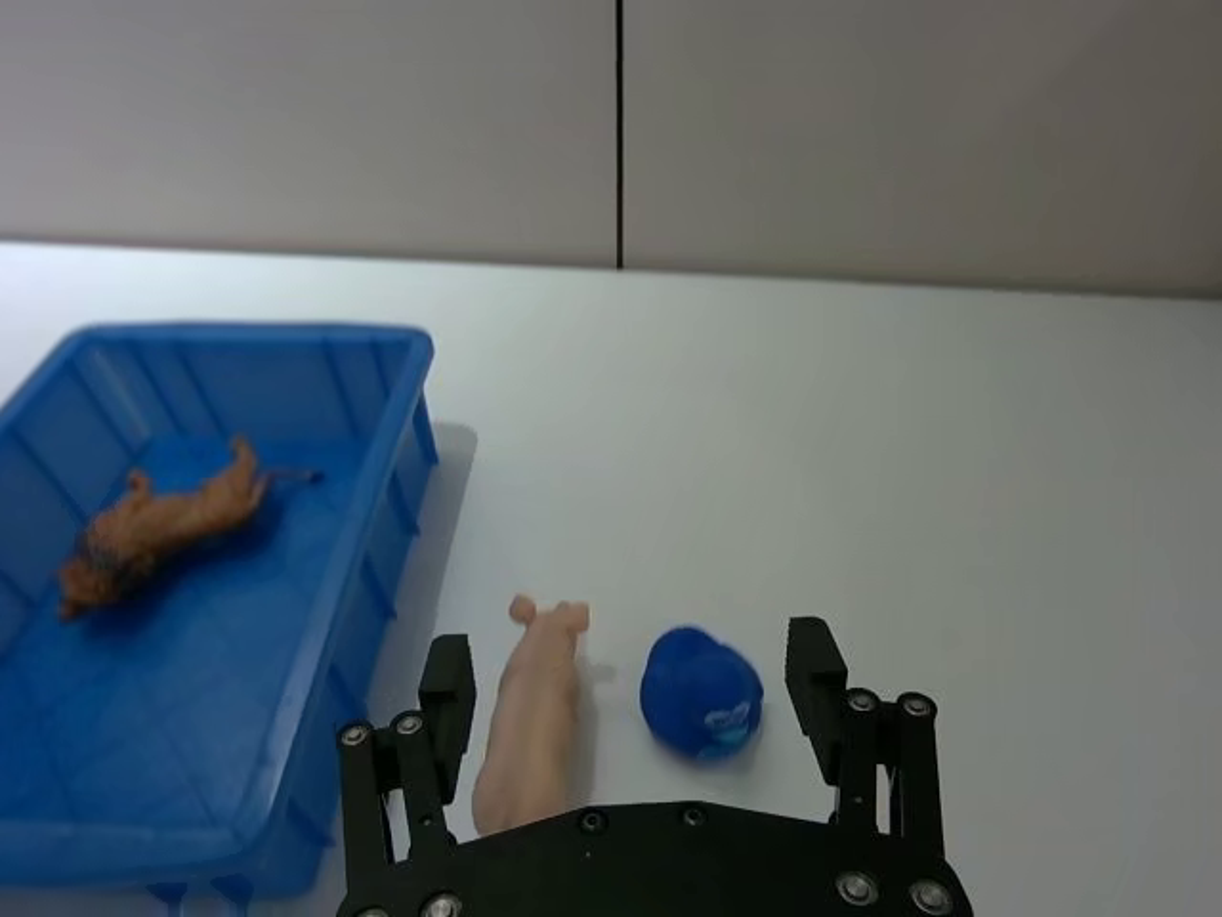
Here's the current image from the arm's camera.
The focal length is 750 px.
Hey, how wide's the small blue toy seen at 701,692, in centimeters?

4.6 centimeters

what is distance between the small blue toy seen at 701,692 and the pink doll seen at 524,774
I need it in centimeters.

6.8 centimeters

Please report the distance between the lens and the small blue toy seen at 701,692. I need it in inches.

10.5 inches

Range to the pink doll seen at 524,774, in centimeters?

24.2 centimeters

